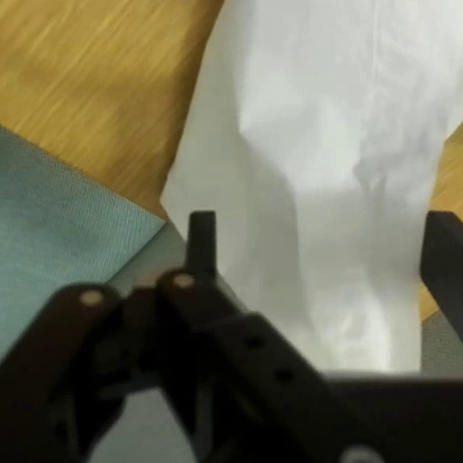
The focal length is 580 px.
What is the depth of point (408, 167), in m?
0.17
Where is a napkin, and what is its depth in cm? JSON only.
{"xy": [322, 116], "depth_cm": 17.1}
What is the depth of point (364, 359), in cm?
17.6
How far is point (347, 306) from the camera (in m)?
0.18
